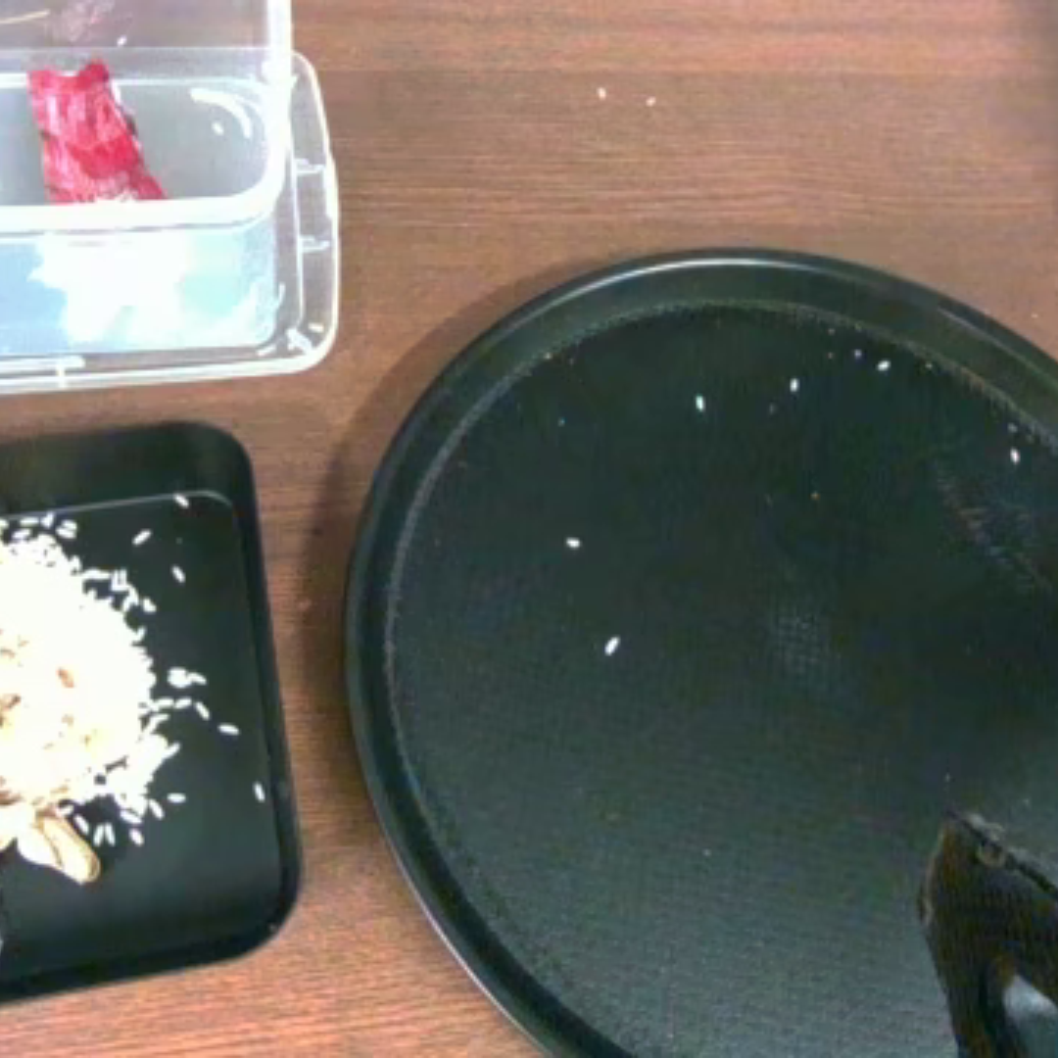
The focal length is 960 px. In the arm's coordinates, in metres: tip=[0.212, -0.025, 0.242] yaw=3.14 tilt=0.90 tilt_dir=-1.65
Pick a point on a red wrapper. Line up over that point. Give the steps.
Red wrapper: pixel (92, 148)
Spot straight below the gripper: (398, 944)
Error right in the picture ≈ -0.150 m
Error up in the picture ≈ 0.325 m
Picture right, in the arm's axes = (cos(yaw), sin(yaw)) = (cos(3.14), sin(3.14)) = (-1.000, 0.002)
Picture up, in the arm's axes = (-sin(yaw), cos(yaw)) = (-0.002, -1.000)
Move = error right · picture right + error up · picture up = -0.150 · (-1.000, 0.002) + 0.325 · (-0.002, -1.000) = (0.149, -0.325) m
Target = tip + move = (0.212, -0.025) + (0.149, -0.325) = (0.361, -0.350) m
Distance to move = √(0.149² + (-0.325)²) = 0.358 m
Lined up before the move (within 0.02 m)? 0.358 ≥ 0.02, so no
